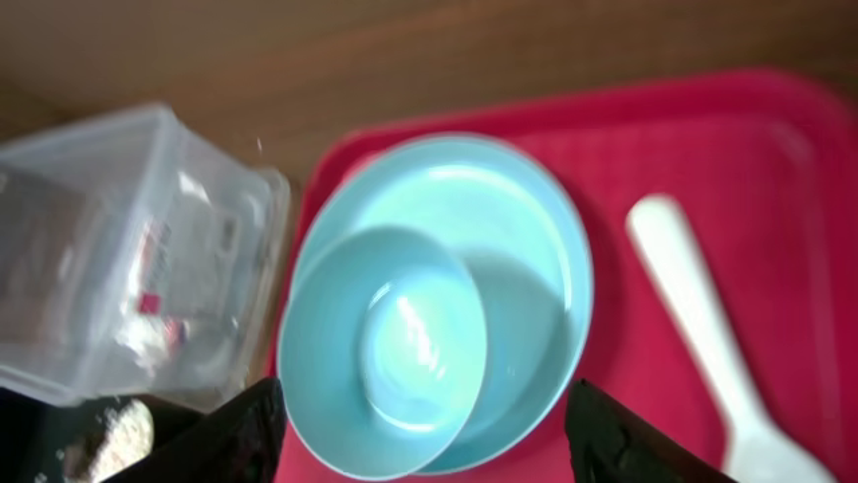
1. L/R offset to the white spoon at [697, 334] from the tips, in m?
0.116 m right.
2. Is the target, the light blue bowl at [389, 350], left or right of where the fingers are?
Left.
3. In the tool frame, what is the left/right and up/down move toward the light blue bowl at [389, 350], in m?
0.022 m left and 0.095 m down.
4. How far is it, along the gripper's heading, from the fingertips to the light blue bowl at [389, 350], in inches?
Roughly 5.3 in.
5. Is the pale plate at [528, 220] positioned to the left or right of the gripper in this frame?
Right.
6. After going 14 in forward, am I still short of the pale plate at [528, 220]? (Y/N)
N.
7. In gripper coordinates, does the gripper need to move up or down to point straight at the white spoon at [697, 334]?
Down.
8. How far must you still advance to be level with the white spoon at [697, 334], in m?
Roughly 0.080 m.
